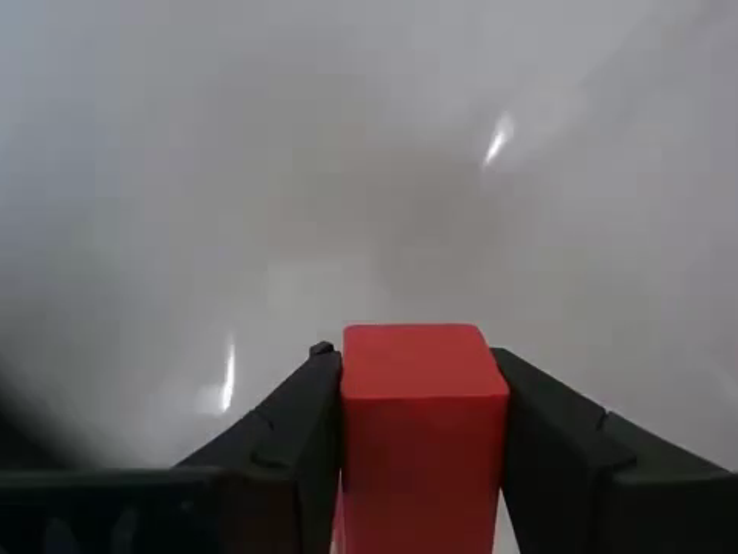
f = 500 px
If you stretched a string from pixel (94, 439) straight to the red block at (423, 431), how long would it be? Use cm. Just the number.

24.6

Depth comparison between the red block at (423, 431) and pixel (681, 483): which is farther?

red block at (423, 431)

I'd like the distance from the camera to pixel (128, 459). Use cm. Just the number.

26.5

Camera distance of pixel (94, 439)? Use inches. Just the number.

10.3

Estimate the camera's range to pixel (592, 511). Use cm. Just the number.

6.2

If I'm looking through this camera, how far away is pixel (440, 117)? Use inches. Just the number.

8.7

